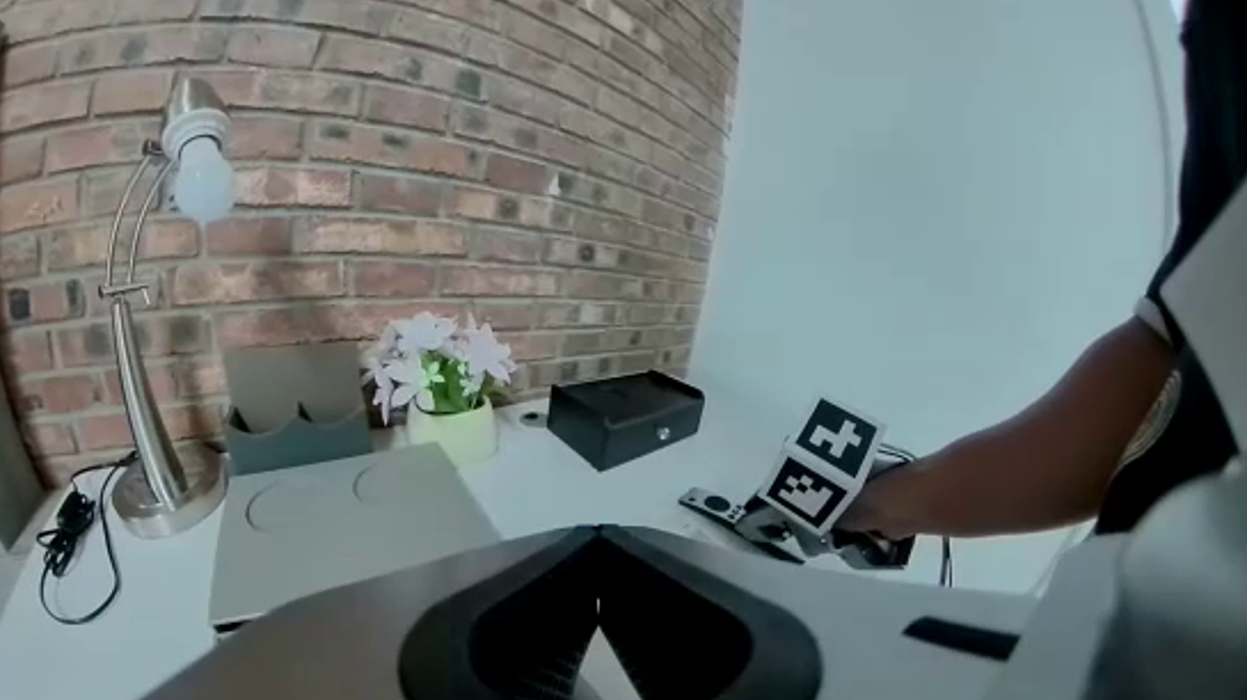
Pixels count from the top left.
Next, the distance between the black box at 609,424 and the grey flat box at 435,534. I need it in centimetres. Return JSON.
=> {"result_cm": 26.1}
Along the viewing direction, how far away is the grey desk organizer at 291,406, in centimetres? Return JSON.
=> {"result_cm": 32.9}
